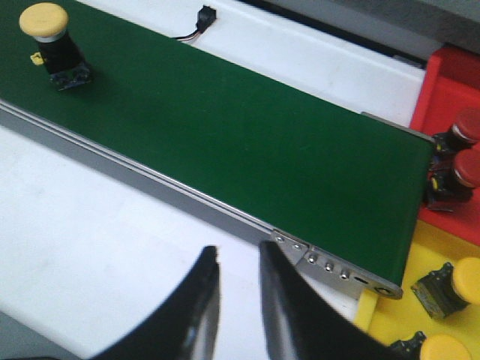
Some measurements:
(1) Counting pixel rows from the top of the image, which of the yellow button near x=43, y=19 or the round red mushroom-head button near x=467, y=159 has the higher row index?
Solution: The round red mushroom-head button.
(2) If tape were laid horizontally from the left edge of the picture, which would it reach using less tape, the yellow button near x=43, y=19 or the round red mushroom-head button near x=467, y=159?
Solution: The yellow button.
(3) Does a push to the left in the image carry the round red mushroom-head button near x=467, y=159 away from or toward the yellow button near x=43, y=19?
Solution: Toward.
(4) Scrolling through this picture from its upper end, which of the yellow button near x=43, y=19 or the round red mushroom-head button near x=467, y=159 do you come across first?
Solution: The yellow button.
(5) Is there more horizontal room between the yellow tray near x=391, y=320 and the right edge of the photo than between it and the left edge?
Solution: No.
